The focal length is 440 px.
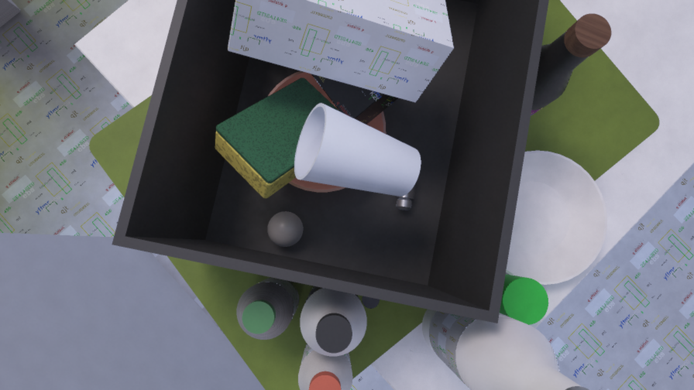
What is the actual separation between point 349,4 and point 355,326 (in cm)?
27.0

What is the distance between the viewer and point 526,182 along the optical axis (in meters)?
0.574

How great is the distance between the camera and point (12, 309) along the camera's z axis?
0.681m

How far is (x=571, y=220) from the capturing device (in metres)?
0.570

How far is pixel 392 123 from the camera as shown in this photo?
0.578 m

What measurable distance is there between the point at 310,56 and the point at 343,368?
298 mm

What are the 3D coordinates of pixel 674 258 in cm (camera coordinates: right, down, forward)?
(106.2, 20.7, 143.5)

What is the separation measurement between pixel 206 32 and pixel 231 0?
0.073m

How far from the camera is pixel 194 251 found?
1.105ft

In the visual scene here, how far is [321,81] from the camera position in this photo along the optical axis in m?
0.453

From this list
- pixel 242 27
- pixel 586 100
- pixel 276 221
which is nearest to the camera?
pixel 242 27

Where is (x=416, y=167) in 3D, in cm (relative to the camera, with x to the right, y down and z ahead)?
(6.2, -2.5, 39.4)

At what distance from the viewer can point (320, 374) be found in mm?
414

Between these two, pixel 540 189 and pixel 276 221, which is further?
pixel 540 189

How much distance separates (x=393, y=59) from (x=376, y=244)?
10.11 inches

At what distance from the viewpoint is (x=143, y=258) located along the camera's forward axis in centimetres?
129.1

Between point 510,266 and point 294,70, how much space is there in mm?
370

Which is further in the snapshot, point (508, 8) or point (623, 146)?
point (623, 146)

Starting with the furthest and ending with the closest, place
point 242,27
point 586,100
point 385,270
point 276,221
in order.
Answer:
point 586,100 > point 385,270 > point 276,221 > point 242,27

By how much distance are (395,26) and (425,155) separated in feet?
0.815

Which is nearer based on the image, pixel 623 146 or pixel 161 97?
pixel 161 97

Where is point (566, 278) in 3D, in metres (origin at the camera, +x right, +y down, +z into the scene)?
(0.268, 0.102, 0.541)

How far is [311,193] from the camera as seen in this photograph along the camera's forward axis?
0.563 m
